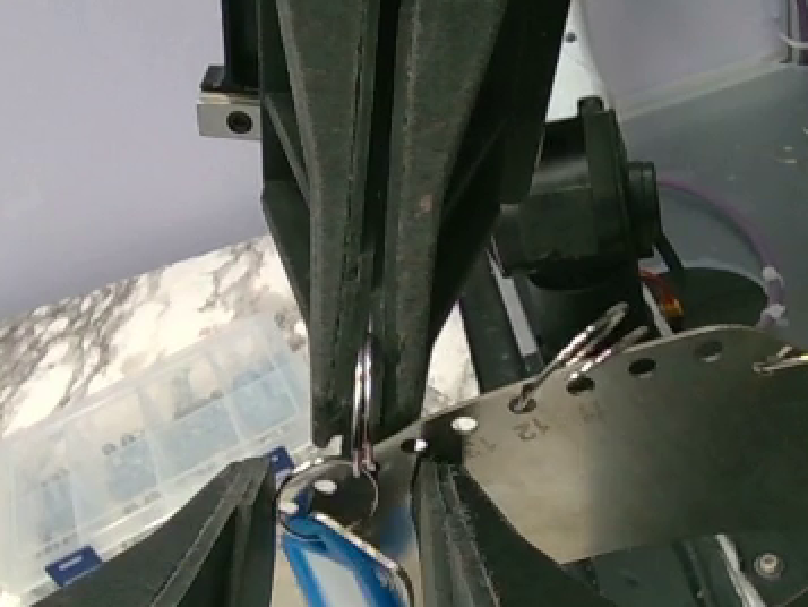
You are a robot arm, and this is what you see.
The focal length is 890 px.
(1) Tell me how far into the scene the blue key tag sits, measured from the camera.
Solution: 6.4 inches
